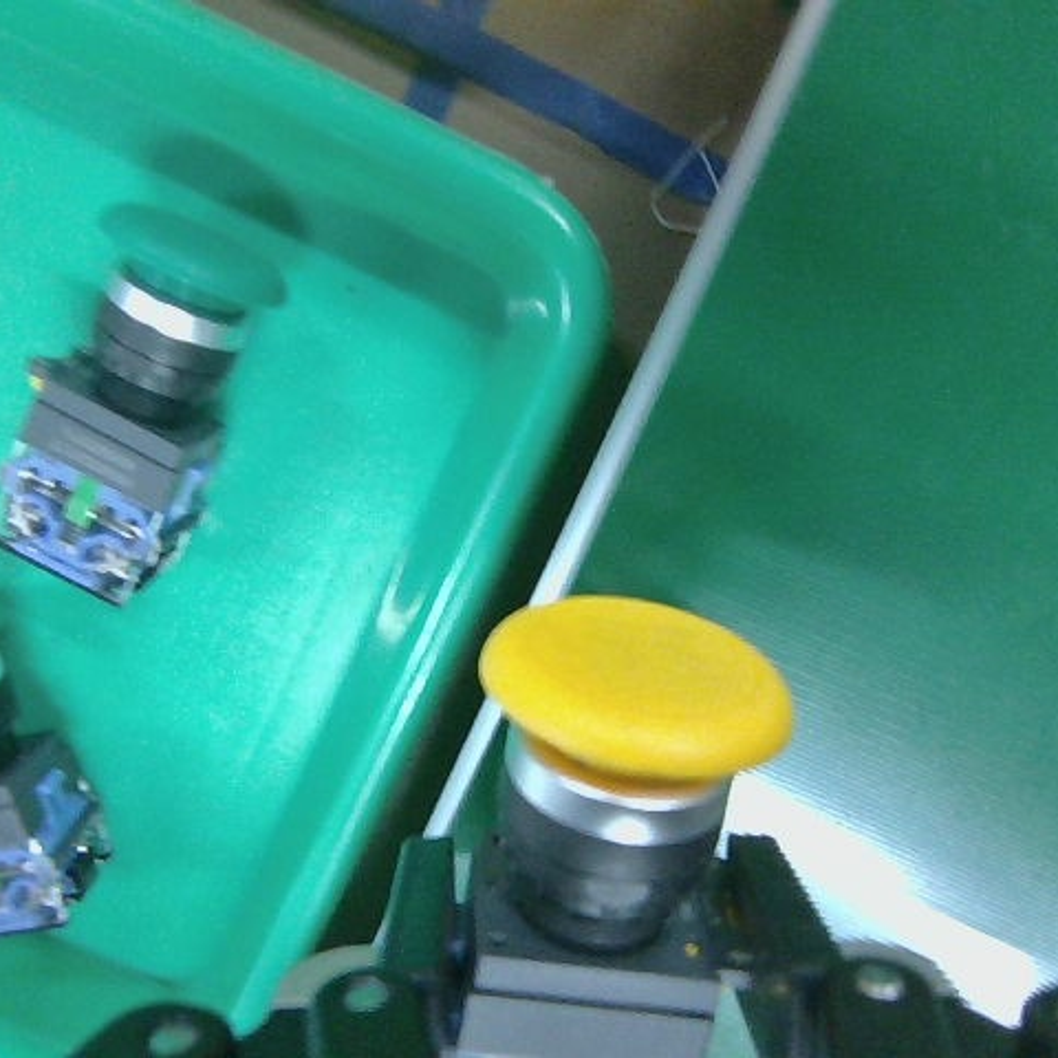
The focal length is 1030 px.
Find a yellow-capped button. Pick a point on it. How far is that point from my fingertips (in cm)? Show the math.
Where the fingertips would meet: pixel (588, 898), depth ≈ 16.0 cm
Yellow-capped button: pixel (638, 688), depth ≈ 12.6 cm
Ahead = object depth - fingertip depth = 12.6 - 16.0 = -3.4 cm
Right of the fingertips ≈ 0.4 cm
Down from the fingertips ≈ -3.8 cm
Distance = √(ahead² + right² + down²) = √((-3.4)² + 0.4² + (-3.8)²) = 5.1 cm
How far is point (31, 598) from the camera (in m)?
0.254
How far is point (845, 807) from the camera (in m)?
0.183
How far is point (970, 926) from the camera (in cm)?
18.7
